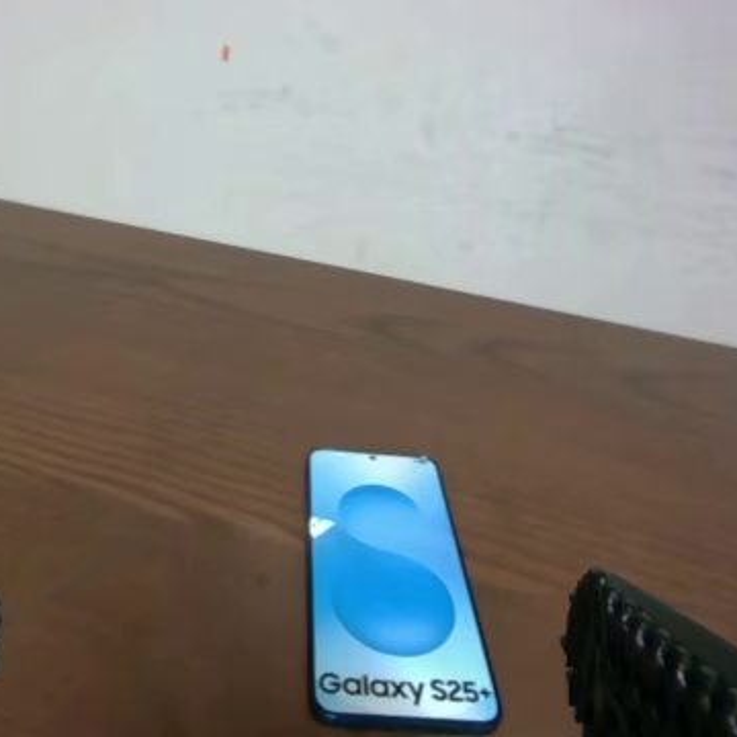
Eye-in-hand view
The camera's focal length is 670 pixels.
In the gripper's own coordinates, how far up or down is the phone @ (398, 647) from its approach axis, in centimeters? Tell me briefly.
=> It's 15.0 centimetres down in the gripper's frame.
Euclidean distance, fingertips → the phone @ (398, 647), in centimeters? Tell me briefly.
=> I'd put it at 20.0 centimetres.
